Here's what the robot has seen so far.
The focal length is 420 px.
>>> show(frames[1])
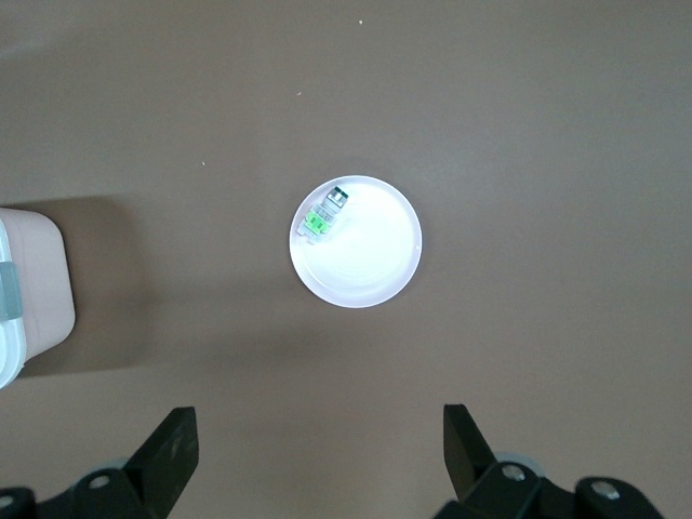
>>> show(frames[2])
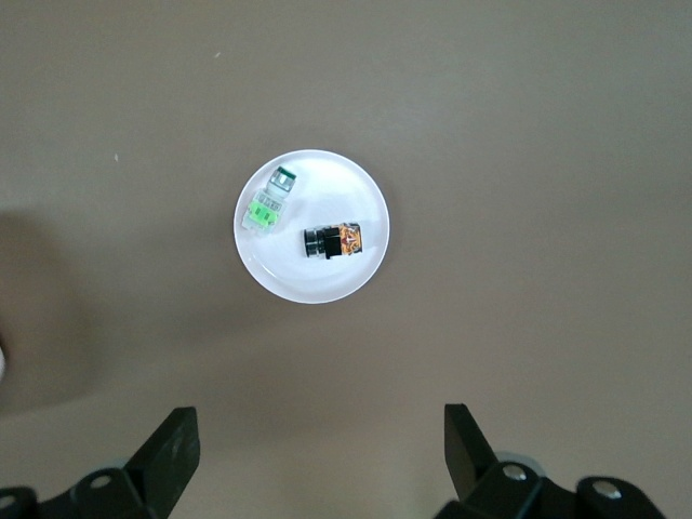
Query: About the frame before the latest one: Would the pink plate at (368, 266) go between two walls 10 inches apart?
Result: Yep.
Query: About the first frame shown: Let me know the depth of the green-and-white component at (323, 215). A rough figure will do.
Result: 22 inches.
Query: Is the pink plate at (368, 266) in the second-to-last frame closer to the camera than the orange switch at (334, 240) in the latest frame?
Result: Nope.
